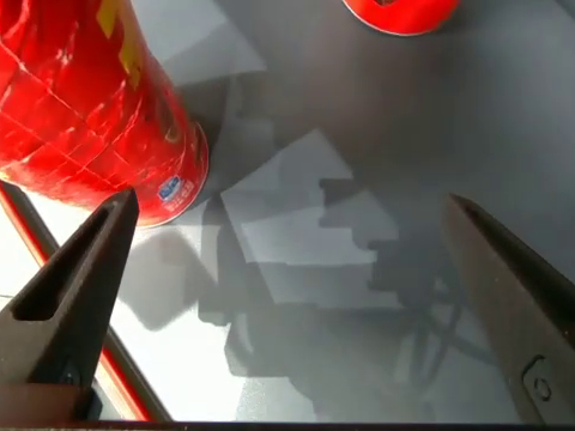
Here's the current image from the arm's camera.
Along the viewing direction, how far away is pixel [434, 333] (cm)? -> 19.5 cm
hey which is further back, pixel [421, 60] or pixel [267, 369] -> pixel [421, 60]
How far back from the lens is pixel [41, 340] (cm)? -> 6.7 cm
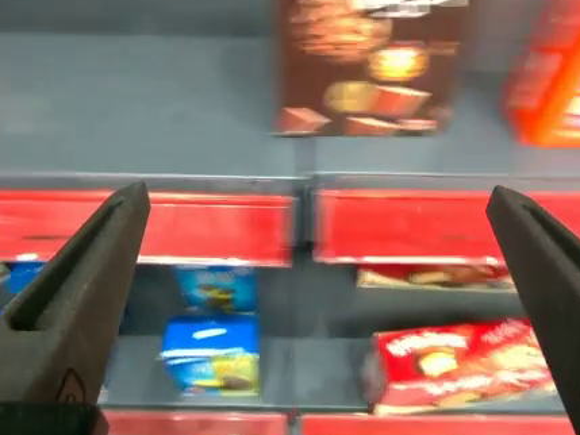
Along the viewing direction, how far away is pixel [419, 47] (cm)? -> 19.8 cm
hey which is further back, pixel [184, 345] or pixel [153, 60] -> pixel [184, 345]
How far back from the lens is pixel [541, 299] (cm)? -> 9.8 cm
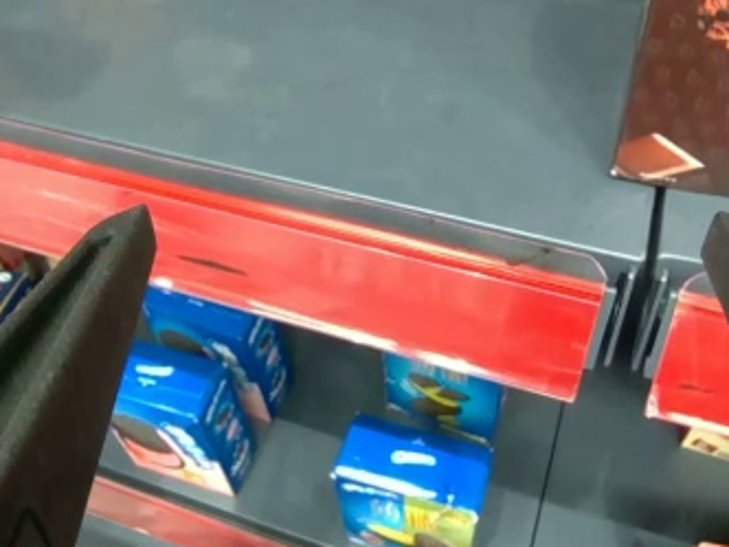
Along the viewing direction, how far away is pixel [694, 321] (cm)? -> 19.2 cm
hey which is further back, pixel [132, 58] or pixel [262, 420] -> pixel [262, 420]
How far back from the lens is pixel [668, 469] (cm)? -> 56.2 cm
